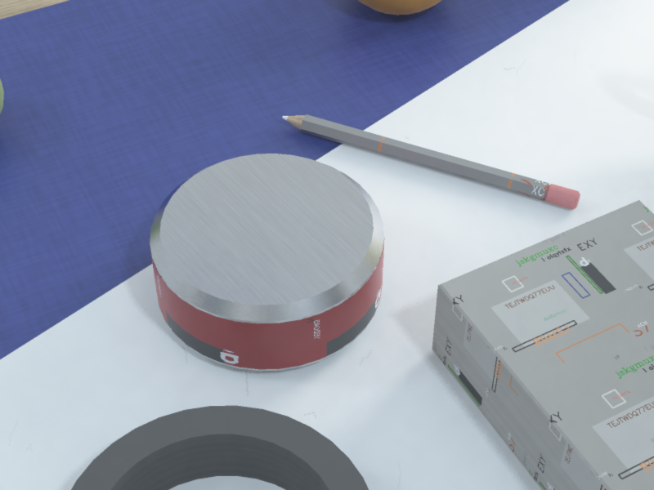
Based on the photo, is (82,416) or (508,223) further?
(508,223)

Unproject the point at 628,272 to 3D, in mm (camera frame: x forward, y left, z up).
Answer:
(444, -104, -9)

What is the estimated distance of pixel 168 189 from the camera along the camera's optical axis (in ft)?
1.726

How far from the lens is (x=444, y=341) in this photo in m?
0.453

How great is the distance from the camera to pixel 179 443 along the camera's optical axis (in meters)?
0.411

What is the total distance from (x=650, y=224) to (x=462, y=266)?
7.5 centimetres

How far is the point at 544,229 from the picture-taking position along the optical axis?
51.0 centimetres

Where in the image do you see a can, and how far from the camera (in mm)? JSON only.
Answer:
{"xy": [268, 261], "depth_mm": 449}

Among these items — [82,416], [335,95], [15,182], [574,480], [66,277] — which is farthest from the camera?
[335,95]

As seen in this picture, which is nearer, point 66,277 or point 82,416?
point 82,416

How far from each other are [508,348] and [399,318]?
0.066 m

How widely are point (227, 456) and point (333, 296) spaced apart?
66mm

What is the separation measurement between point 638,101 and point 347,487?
253 millimetres

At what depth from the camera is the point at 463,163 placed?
0.525 metres

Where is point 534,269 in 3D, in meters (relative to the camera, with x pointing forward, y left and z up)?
(0.445, -0.072, -0.008)

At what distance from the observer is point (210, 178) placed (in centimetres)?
47.9

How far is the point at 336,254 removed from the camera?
0.452m

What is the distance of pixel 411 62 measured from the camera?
584 mm
